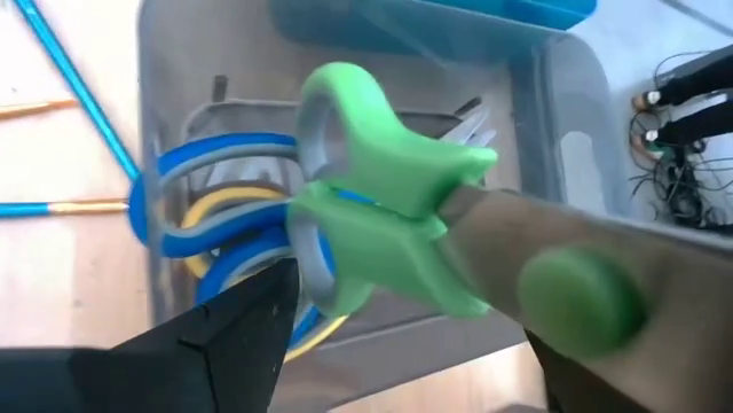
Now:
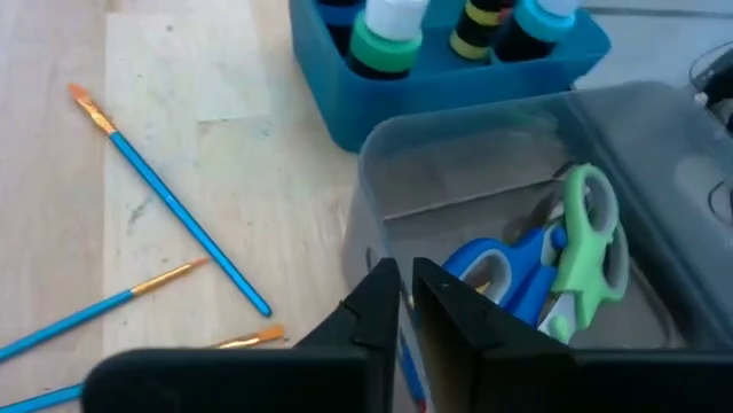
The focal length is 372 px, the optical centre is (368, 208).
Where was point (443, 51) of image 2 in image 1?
out of view
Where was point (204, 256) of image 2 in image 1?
[70, 98]
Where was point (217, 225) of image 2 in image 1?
[94, 67]
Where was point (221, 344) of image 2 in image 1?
[73, 207]
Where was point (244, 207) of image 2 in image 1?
[136, 56]
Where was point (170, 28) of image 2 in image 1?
out of view
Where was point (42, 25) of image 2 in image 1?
out of view
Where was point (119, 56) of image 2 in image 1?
out of view
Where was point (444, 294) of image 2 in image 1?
on the gripper
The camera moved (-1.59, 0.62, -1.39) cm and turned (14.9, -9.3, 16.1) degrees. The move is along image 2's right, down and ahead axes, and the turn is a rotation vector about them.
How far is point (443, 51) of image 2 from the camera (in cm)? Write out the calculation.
Same point in image 1: out of view, so can't triangulate
Estimated depth ≈ 29.9 cm
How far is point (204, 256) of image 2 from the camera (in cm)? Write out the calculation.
Same point in image 1: (70, 98)
Lens distortion: small
Without the rotation = (70, 98) rotated by (-14.9, 9.3, -16.1) degrees = (158, 271)
Disparity in x = 158 - 204 = -46 px
Pixels from centre = 158 - 368 = -210 px
Depth = (focal length · move right - pixels from centre · move ahead) / disparity = (372 · (-1.59) - (-210) · (-1.39)) / (-46) = (-591.48 - 291.9) / (-46) = -883.38 / (-46) = 19.2 cm
